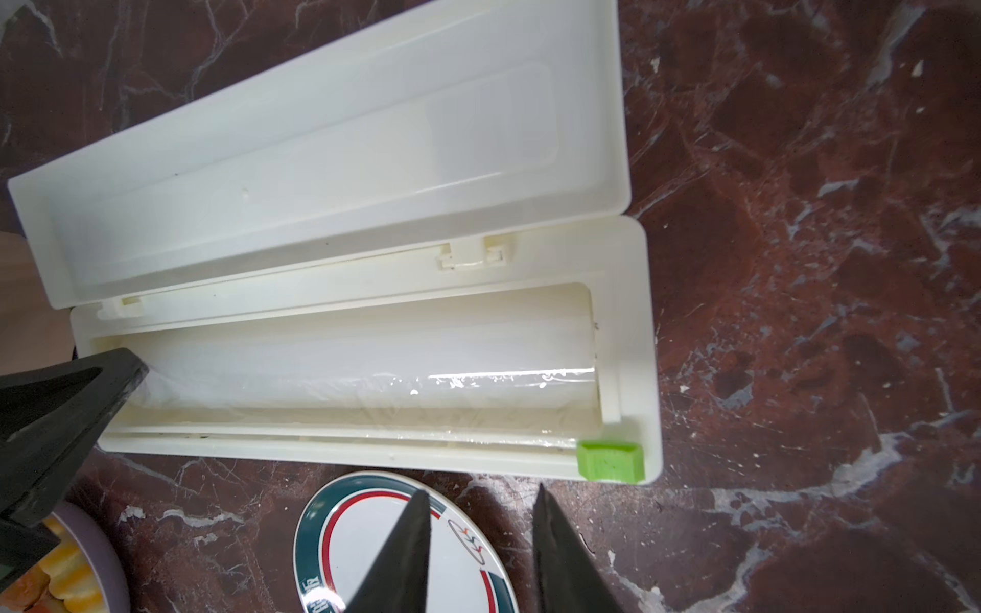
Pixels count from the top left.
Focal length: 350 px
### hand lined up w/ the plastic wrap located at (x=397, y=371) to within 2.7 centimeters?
no

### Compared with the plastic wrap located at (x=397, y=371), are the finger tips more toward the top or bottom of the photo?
bottom

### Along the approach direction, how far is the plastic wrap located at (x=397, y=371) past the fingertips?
about 0.067 meters

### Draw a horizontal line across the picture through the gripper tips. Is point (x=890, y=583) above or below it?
below

